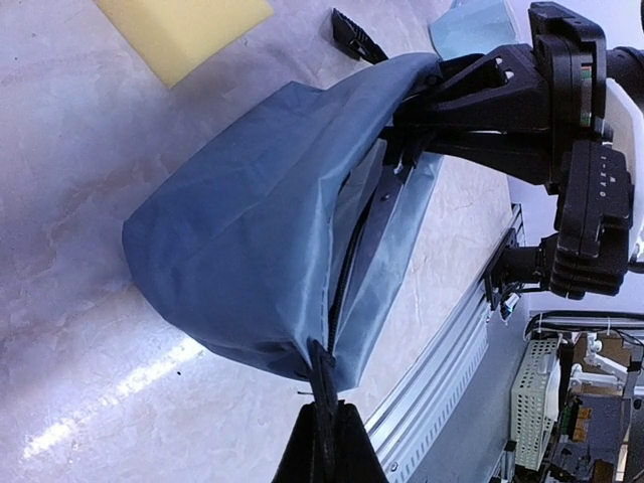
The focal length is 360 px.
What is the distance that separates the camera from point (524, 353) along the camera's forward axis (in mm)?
735

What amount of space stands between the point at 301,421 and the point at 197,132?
0.150 metres

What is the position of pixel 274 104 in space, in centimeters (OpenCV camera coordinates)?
(-2.9, -8.2, 20.0)

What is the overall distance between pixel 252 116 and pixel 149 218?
0.294 ft

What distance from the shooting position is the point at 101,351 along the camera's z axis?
133 millimetres

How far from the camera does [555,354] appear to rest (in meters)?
0.664

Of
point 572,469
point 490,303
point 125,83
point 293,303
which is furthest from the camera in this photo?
point 572,469

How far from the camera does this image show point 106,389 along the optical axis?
132 millimetres

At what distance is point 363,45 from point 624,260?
0.264 meters

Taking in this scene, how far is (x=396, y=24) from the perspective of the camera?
33.4 centimetres

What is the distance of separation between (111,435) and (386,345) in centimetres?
22.6

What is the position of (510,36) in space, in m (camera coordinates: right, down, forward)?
(0.218, -0.239, 0.325)

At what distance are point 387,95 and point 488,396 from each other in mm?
564

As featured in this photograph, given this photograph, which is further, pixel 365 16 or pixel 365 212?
pixel 365 16

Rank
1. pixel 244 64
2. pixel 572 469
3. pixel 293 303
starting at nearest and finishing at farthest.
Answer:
1. pixel 293 303
2. pixel 244 64
3. pixel 572 469

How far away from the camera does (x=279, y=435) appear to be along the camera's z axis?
20.5 cm

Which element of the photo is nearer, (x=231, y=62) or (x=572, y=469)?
(x=231, y=62)

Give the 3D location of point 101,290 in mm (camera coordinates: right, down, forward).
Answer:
(-98, 21, 135)

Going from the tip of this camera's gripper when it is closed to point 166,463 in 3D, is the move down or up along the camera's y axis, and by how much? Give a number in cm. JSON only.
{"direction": "down", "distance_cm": 6.5}

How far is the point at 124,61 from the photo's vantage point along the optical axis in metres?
0.140

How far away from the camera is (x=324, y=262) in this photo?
93 millimetres

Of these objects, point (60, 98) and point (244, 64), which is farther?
point (244, 64)

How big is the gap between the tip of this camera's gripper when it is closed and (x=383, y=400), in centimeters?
22.4

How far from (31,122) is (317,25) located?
0.699 feet

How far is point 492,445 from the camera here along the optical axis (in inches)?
22.65

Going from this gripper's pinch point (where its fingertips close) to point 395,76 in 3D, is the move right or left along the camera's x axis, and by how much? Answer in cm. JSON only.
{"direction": "right", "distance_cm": 3.1}

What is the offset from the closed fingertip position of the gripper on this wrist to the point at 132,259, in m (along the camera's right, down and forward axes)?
(-0.081, -0.044, 0.041)
